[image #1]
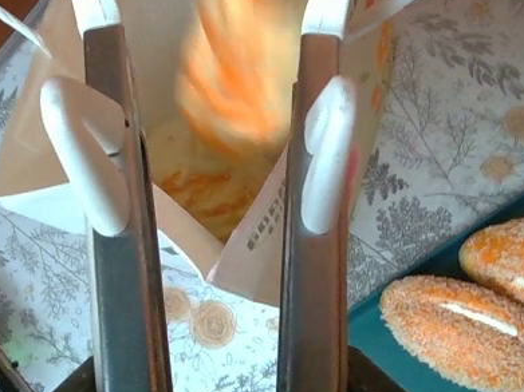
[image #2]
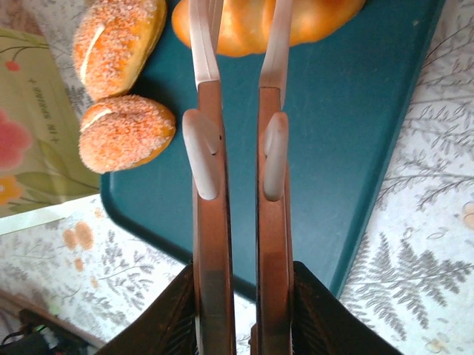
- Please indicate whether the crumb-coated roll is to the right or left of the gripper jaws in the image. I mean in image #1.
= right
